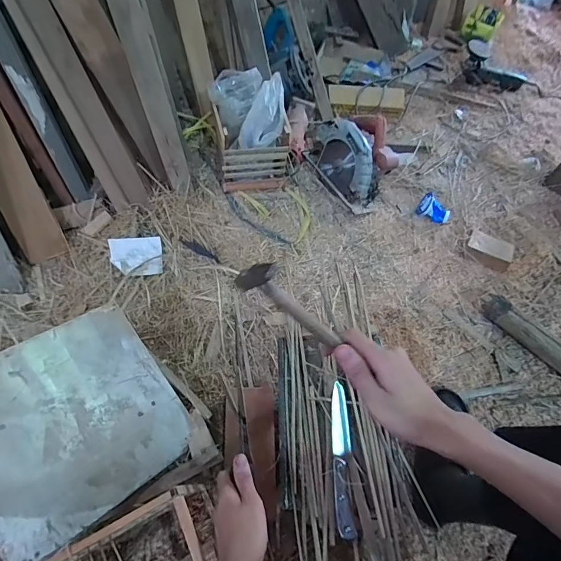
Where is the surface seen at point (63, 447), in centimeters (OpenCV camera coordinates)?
(-34.4, 26.5, 58.9)

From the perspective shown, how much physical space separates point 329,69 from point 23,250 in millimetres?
1234

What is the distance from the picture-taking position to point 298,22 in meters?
1.230

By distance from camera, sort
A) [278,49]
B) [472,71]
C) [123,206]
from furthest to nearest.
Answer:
[472,71], [278,49], [123,206]

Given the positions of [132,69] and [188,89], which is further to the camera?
[188,89]

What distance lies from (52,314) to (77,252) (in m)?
0.187

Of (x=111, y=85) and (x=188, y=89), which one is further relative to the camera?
(x=188, y=89)

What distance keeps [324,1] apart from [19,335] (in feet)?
4.979

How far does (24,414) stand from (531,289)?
116.2 centimetres

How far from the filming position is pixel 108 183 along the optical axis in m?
1.029

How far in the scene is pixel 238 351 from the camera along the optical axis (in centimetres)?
89.0

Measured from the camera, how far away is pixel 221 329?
0.915 m

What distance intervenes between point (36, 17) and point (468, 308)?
1182 mm

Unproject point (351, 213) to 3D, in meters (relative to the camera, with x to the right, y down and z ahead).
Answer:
(0.212, -0.198, 1.128)

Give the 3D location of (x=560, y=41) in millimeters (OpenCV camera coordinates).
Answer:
(1183, -1009, 1631)

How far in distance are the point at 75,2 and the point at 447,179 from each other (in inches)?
43.11

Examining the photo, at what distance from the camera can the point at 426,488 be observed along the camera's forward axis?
2.213ft

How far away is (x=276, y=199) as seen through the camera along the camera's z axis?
1.136m

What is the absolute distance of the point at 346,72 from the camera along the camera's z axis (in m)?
1.386

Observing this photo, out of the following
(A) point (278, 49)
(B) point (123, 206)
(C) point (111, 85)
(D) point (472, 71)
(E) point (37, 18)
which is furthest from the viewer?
(D) point (472, 71)

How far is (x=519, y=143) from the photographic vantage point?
1314mm

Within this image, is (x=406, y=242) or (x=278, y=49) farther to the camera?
(x=278, y=49)

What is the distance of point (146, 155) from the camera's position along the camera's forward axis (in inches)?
41.08
